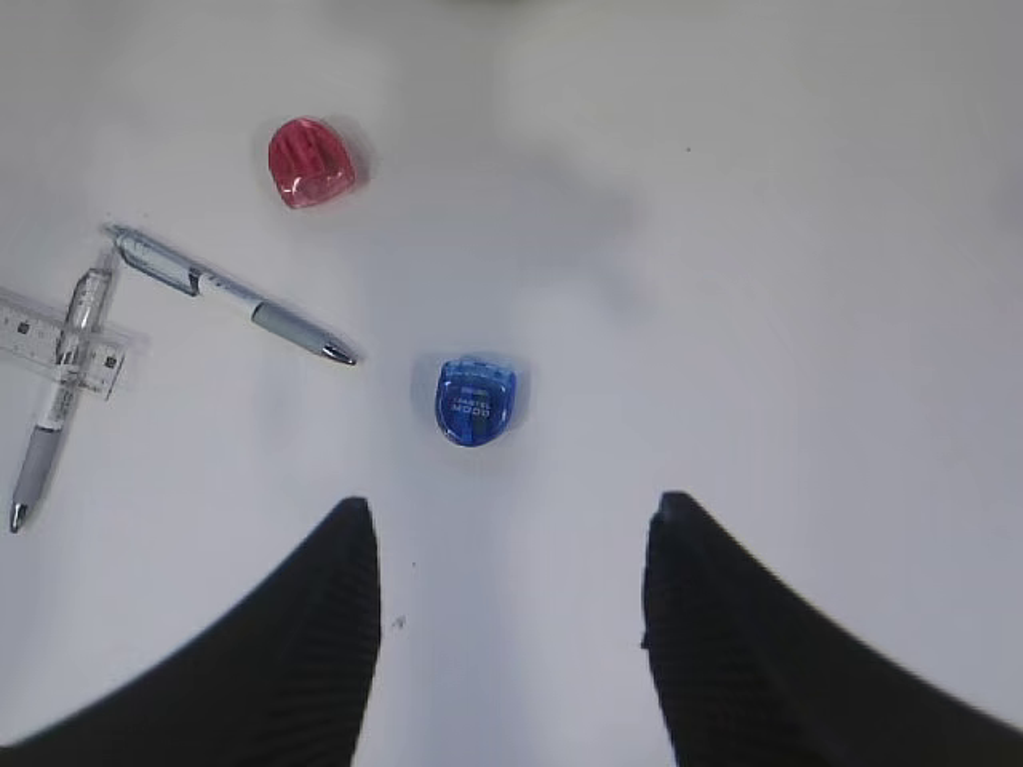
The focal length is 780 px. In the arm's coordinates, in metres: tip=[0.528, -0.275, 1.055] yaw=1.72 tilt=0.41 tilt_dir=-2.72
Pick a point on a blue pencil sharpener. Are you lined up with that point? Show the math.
Blue pencil sharpener: at (470, 400)
Spot straight below the gripper: (559, 389)
Gap right in the image ≈ -0.041 m
Gap up in the image ≈ -0.004 m
Image right, in the arm's axes = (cos(yaw), sin(yaw)) = (cos(1.72), sin(1.72)) = (-0.149, 0.989)
Image up, in the arm's axes = (-sin(yaw), cos(yaw)) = (-0.989, -0.149)
Move = gap right × image right + gap up × image up = -0.041 × (-0.149, 0.989) + (-0.004) × (-0.989, -0.149) = (0.010, -0.040) m
New position = tip + move = (0.528, -0.275) + (0.010, -0.040) = (0.538, -0.315) m
Length of the move = √(0.010² + (-0.040)²) = 0.041 m
Lined up (within 0.02 m)? 0.041 ≥ 0.02, so no
